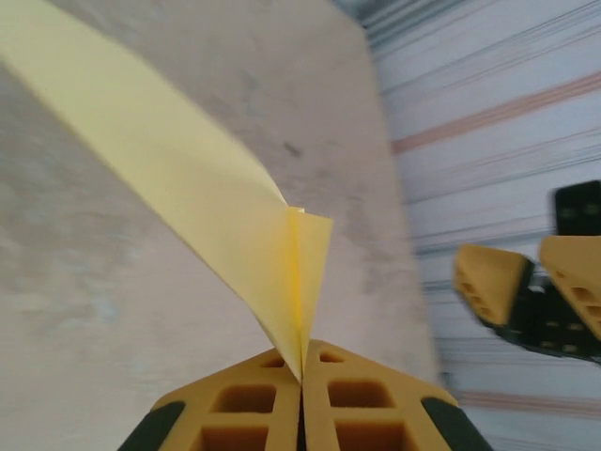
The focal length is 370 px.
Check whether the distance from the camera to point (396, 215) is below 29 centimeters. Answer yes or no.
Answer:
No.
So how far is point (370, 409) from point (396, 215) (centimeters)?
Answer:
63.1 centimeters.
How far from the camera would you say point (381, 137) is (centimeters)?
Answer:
67.7 centimeters.
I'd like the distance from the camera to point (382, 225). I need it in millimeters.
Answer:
610 millimeters.
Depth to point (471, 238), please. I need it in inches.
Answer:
26.9 inches.
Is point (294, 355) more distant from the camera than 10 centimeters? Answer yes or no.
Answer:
No.
